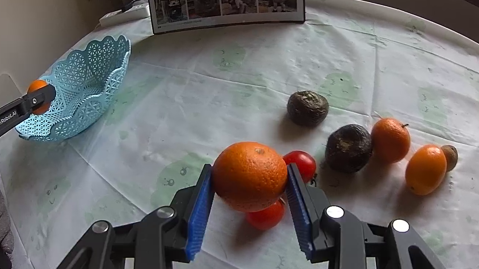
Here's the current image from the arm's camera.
Which way should the white power strip be pushed to move it toward the middle of the photo, left or right?
Right
To get the orange seen at <248, 173> sharp after focusing on the white power strip, would the focus have to move closer in?
Yes
Keeping the orange seen at <248, 173> visible while masking the white power strip, from which side of the image should a card slide in: left or right?
Left
Does the orange seen at <248, 173> fail to be farther from the lens than the white power strip?
Yes
